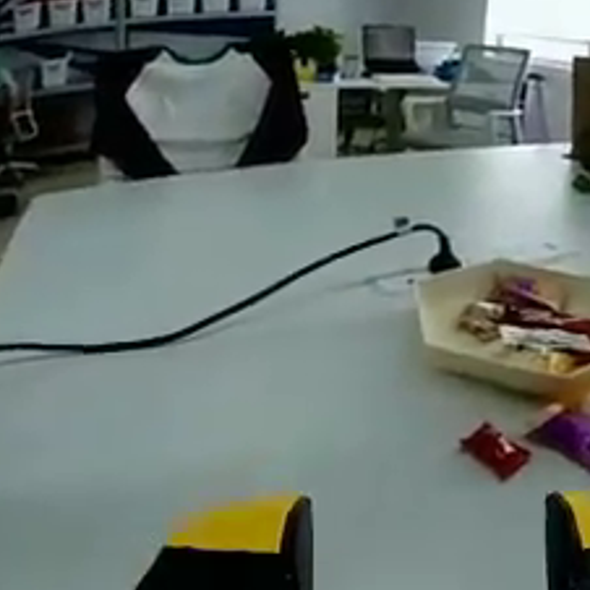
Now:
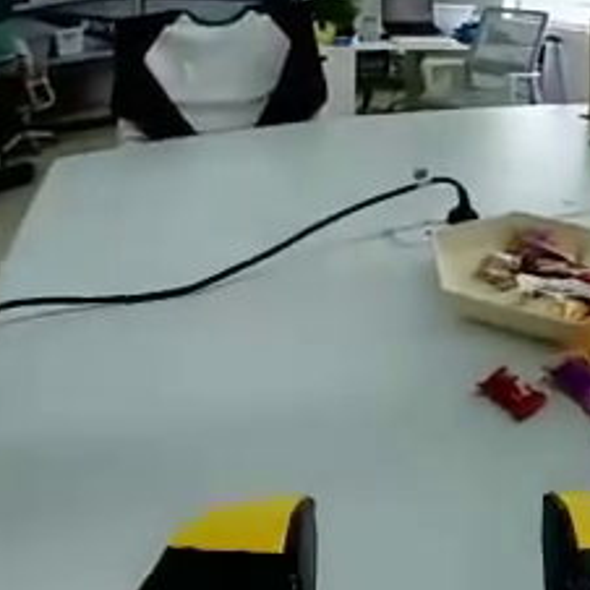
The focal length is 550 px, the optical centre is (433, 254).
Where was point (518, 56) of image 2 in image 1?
[499, 93]
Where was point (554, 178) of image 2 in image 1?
[537, 222]
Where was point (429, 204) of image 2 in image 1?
[410, 252]
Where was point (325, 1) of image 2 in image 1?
[307, 38]
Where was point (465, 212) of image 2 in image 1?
[447, 260]
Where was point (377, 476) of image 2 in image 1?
[360, 535]
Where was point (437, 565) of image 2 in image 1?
out of view
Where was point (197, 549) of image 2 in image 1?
on the gripper
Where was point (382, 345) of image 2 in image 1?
[364, 399]
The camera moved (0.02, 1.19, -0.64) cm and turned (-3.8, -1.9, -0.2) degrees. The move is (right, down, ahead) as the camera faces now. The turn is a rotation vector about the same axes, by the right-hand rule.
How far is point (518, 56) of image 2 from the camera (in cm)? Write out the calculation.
Match in image 1: (499, 93)
Lens distortion: too large to triangulate
Depth ≈ 271.8 cm
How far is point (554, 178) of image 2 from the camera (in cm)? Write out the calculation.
Match in image 1: (537, 222)
Lens distortion: small
With the camera's turn undone = (537, 222) rotated by (3.8, 1.9, 0.2) degrees = (557, 185)
Shift in y = 185 - 178 = 7 px, too small to triangulate
Depth ≈ 81.8 cm
